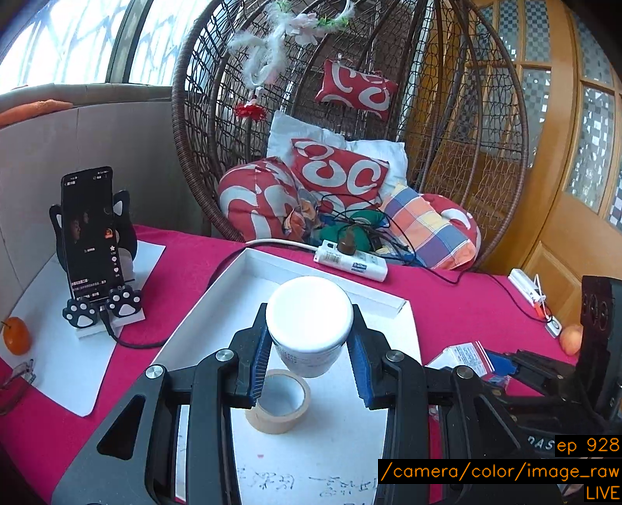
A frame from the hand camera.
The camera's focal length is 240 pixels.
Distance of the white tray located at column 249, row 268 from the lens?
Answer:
0.349 m
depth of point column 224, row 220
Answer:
0.424 m
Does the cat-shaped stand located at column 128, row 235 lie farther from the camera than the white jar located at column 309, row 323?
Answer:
yes
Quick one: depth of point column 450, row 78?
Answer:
0.686 m
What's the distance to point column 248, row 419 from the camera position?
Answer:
0.176 m
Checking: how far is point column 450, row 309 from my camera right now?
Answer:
0.401 m
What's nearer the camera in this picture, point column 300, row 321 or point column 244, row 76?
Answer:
point column 300, row 321
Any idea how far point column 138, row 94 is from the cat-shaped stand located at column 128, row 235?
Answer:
0.423 m
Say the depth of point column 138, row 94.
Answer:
0.374 m
